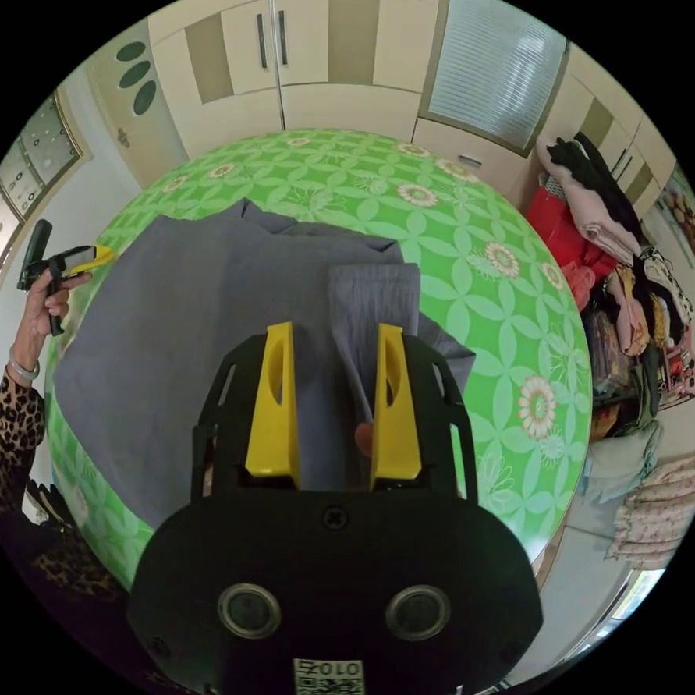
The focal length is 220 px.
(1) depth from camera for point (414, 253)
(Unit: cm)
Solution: 28.7 centimeters
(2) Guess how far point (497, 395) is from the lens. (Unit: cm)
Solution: 22.7 centimeters
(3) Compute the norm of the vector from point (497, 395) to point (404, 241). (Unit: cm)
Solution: 24.2 centimeters
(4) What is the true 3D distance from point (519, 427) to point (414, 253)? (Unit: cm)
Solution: 27.1 centimeters
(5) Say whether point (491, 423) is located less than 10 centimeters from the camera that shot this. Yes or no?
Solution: No
